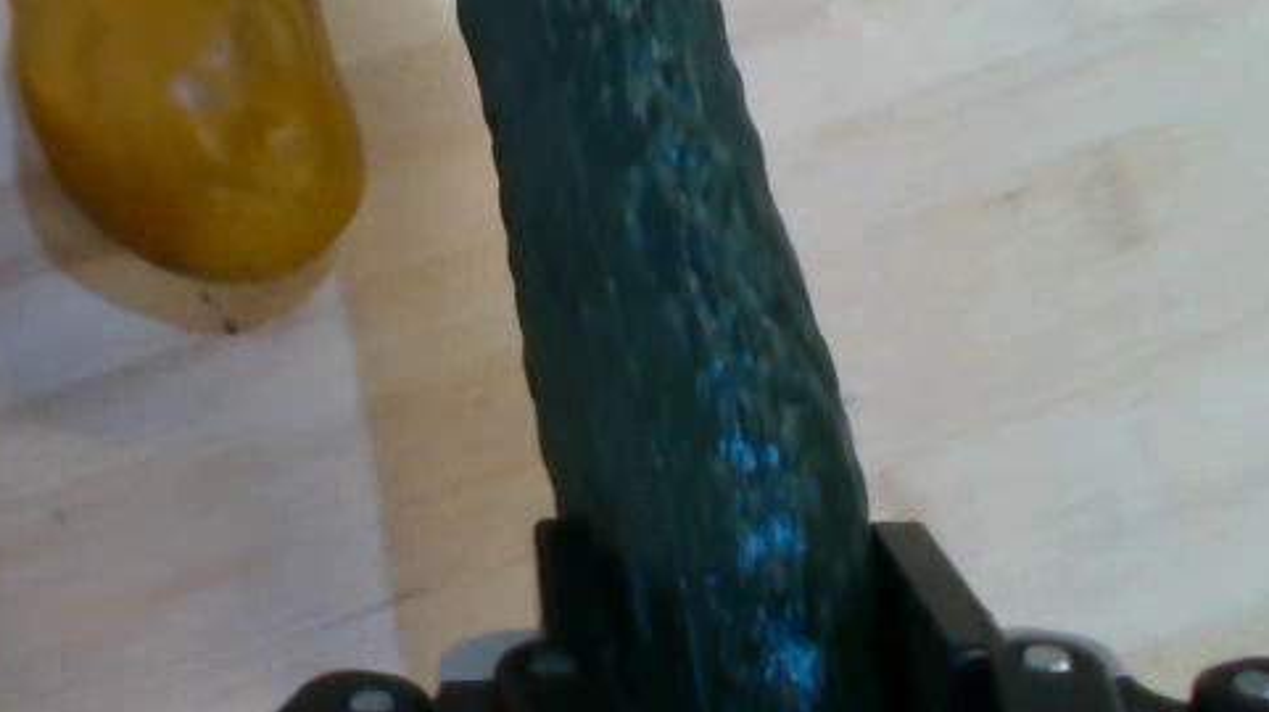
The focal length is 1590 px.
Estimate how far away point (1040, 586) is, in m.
0.298
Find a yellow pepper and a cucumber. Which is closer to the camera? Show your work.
Yellow pepper: pixel (183, 48), depth ≈ 28.2 cm
Cucumber: pixel (652, 230), depth ≈ 16.9 cm
Compare the depths: 16.9 < 28.2
Closer to the camera: cucumber
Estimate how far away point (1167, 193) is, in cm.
32.6
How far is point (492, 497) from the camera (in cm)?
30.5
